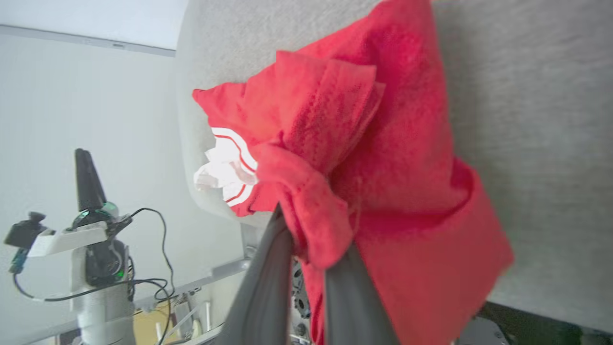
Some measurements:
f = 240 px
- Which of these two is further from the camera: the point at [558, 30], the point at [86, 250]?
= point at [86, 250]
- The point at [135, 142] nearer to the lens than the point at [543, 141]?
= no
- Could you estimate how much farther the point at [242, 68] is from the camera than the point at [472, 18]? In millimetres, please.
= 182
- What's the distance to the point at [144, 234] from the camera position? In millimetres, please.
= 825
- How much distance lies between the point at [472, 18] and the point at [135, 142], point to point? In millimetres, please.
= 982
